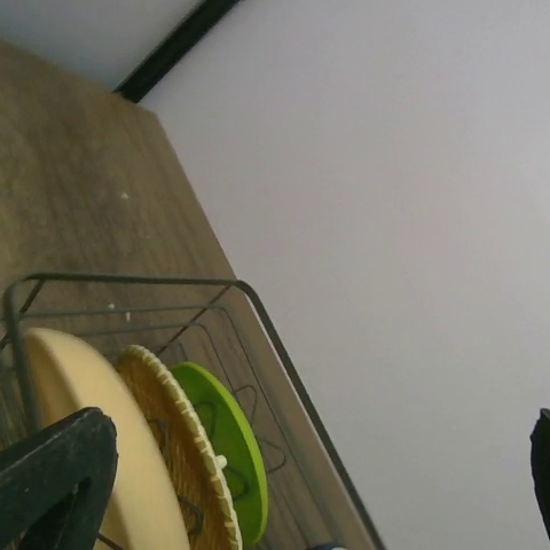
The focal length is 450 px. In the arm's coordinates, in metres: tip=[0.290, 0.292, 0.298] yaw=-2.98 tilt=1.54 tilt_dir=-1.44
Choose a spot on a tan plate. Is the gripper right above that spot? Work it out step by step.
Tan plate: at (130, 441)
Spot straight below the gripper: left of the image
Offset right in the image ≈ 0.001 m
Offset up in the image ≈ 0.059 m
Image right, in the arm's axes = (cos(yaw), sin(yaw)) = (cos(-2.98), sin(-2.98)) = (-0.987, -0.161)
Image up, in the arm's axes = (-sin(yaw), cos(yaw)) = (0.161, -0.987)
Move = offset right × image right + offset up × image up = 0.001 × (-0.987, -0.161) + 0.059 × (0.161, -0.987) = (0.009, -0.058) m
Target = tip + move = (0.290, 0.292) + (0.009, -0.058) = (0.299, 0.234) m
Length of the move = √(0.009² + (-0.058)²) = 0.059 m
Lined up (within 0.02 m)? 0.059 ≥ 0.02, so no
